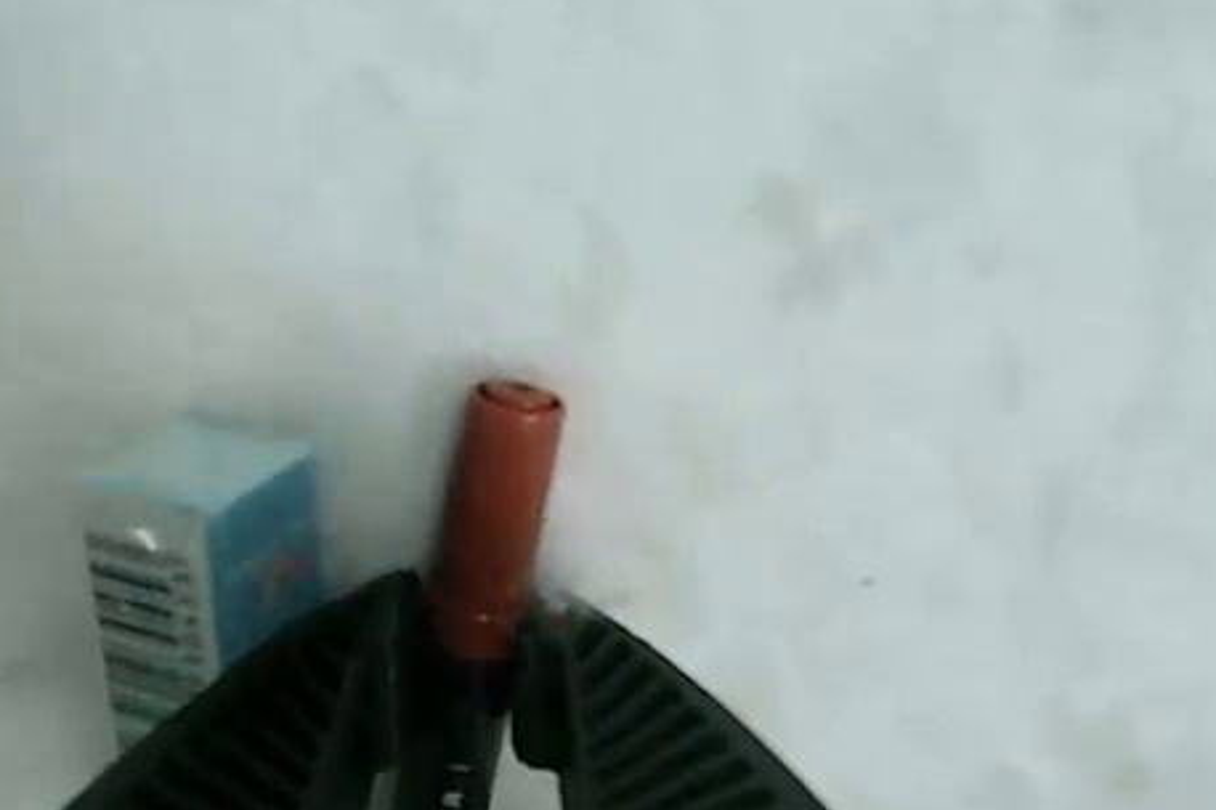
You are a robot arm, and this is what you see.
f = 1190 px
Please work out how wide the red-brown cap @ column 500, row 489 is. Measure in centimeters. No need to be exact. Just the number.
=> 1
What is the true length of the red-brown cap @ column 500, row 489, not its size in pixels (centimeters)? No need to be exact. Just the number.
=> 3
